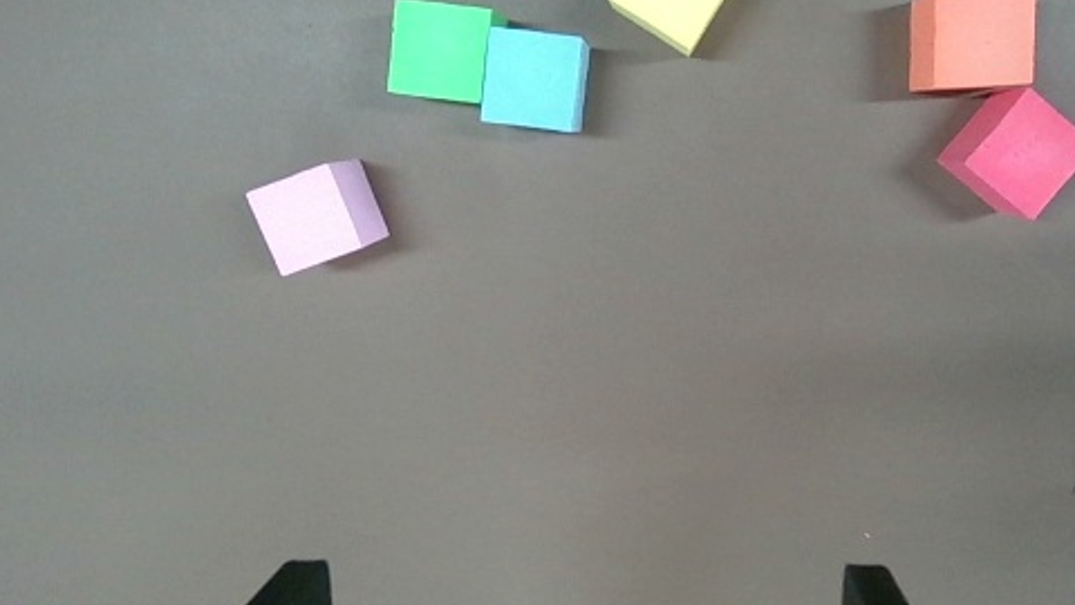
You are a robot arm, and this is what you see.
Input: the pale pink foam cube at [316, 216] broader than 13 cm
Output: No.
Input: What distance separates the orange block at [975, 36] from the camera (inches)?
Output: Roughly 21.1 in from the viewpoint.
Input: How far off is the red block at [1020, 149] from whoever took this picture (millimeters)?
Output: It's about 547 mm away.
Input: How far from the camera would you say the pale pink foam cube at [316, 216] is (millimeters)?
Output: It's 571 mm away.
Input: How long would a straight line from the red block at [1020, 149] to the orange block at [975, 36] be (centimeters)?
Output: I get 7.6 cm.
